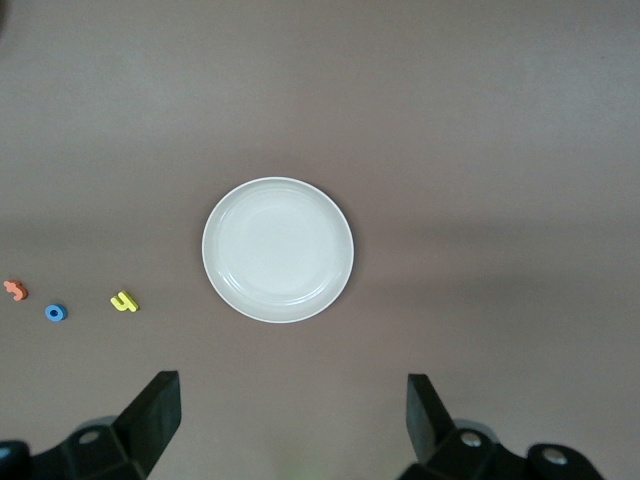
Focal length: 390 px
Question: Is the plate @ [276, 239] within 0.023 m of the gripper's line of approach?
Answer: No

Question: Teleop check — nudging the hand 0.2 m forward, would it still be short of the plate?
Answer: Yes

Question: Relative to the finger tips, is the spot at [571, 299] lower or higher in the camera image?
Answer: Higher

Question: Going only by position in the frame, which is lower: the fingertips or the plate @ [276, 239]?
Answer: The fingertips

